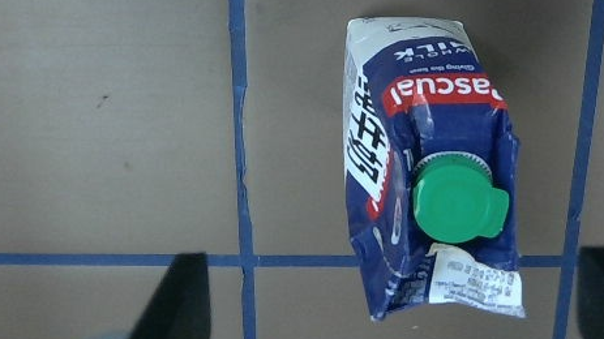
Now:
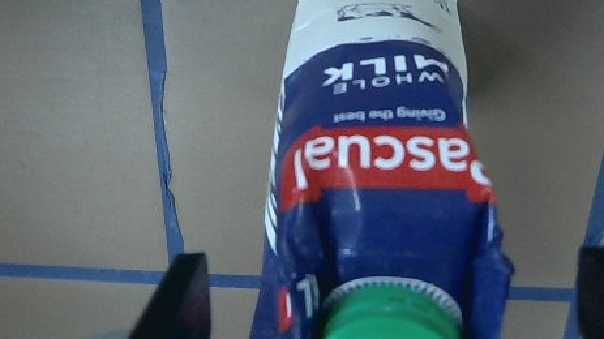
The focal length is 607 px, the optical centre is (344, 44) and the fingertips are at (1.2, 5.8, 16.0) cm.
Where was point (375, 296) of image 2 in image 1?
[444, 159]
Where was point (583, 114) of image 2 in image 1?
[559, 109]
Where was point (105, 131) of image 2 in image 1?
[196, 136]
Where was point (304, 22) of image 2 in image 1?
[362, 37]
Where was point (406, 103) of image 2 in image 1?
[451, 62]
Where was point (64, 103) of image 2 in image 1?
[165, 114]
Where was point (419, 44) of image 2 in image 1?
[450, 38]
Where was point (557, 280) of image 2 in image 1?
[550, 248]
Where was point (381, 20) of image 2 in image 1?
[420, 29]
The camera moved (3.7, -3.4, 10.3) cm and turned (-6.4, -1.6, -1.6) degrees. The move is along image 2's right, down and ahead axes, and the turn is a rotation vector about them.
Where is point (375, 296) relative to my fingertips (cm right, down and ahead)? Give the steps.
In image 1: (444, 159)
Lens distortion: small
Corrected for the turn = (444, 159) rotated by (6.4, 1.6, 1.6) degrees = (458, 93)
Parallax in y = 93 − 296 = -203 px
Pixels from centre = 93 − 44 = 49 px
Depth = (focal length × move down − pixels from centre × move ahead) ÷ parallax = (607 × (-3.4) − 49 × 10.3) ÷ (-203) = (-2063.8 − 504.7) ÷ (-203) = -2568.5 ÷ (-203) = 12.7 cm
Right of the camera = (x − centre x) × depth ÷ focal length = (375 − 344) × 12.7 ÷ 607 = 0.6 cm
Down from the camera = (y − centre y) × depth ÷ focal length = (296 − 44) × 12.7 ÷ 607 = 5.3 cm
From the fingertips = (right, down, depth) − fingertips = (0.6, 5.3, 12.7) − (1.2, 5.8, 16.0) = (-0.6, -0.5, -3.3) cm
Between the fingers? maybe
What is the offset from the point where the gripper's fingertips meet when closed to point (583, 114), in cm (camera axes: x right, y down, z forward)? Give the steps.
In image 1: (559, 109)
Lens distortion: small
Corrected for the turn = (559, 109) rotated by (6.4, 1.6, 1.6) degrees = (576, 48)
Parallax in y = 48 − 114 = -66 px
Pixels from centre = 48 − 44 = 4 px
Depth = (focal length × move down − pixels from centre × move ahead) ÷ parallax = (607 × (-3.4) − 4 × 10.3) ÷ (-66) = (-2063.8 − 41.2) ÷ (-66) = -2105 ÷ (-66) = 31.9 cm
Right of the camera = (x − centre x) × depth ÷ focal length = (583 − 344) × 31.9 ÷ 607 = 12.6 cm
Down from the camera = (y − centre y) × depth ÷ focal length = (114 − 44) × 31.9 ÷ 607 = 3.7 cm
From the fingertips = (right, down, depth) − fingertips = (12.6, 3.7, 31.9) − (1.2, 5.8, 16.0) = (11.4, -2.1, 15.9) cm
Between the fingers? no
